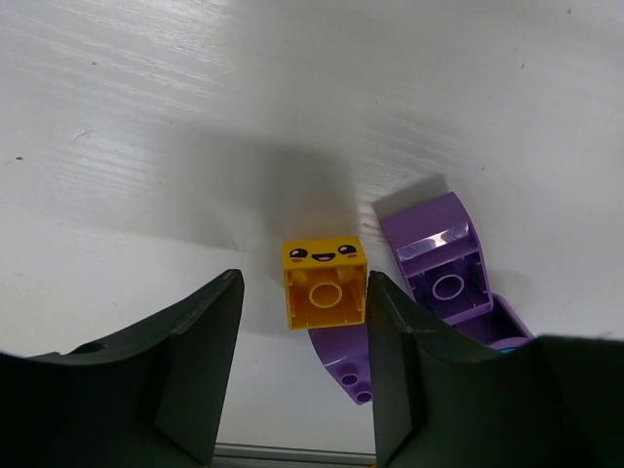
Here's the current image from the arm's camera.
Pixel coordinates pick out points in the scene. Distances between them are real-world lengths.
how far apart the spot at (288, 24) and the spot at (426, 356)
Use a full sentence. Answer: Between the spot at (288, 24) and the spot at (426, 356), the distance is 10.6 cm.
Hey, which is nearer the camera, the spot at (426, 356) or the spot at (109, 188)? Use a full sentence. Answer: Between the spot at (109, 188) and the spot at (426, 356), the nearer to the camera turns out to be the spot at (426, 356).
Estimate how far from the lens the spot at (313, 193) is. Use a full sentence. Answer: The spot at (313, 193) appears at a camera distance of 15.0 cm.
